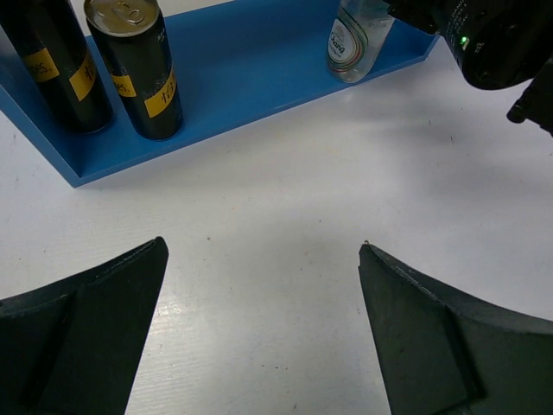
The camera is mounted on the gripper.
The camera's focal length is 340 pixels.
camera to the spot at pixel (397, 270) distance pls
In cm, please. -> about 10.9 centimetres
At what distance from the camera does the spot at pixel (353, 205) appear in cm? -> about 39.3 centimetres
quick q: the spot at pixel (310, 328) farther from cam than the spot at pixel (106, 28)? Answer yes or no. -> yes
